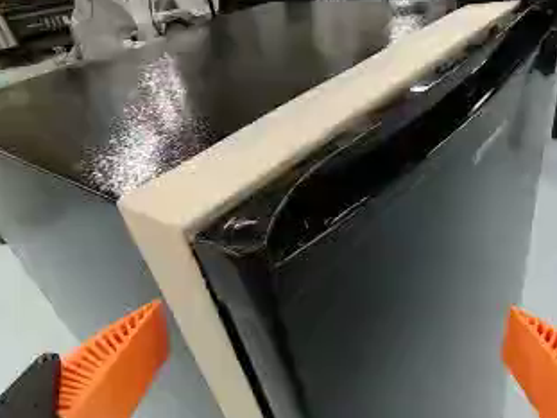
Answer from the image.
In this image, the depth of the surface at (151,6) is roughly 224 cm.
From where the picture was taken, the fridge door at pixel (414,295) is about 27 cm away.
Seen from the camera, the pale strip at pixel (188,192) lies at a depth of 20 cm.
Measured from the camera, the surface at (176,8) is 249 cm away.
In camera coordinates, the surface at (49,22) has a depth of 479 cm.
From the lens, the surface at (305,158) is about 20 cm away.
Between the surface at (459,381) and the surface at (174,357), the one that comes first in depth is the surface at (174,357).
Looking through the camera, the surface at (56,214) is about 28 cm away.
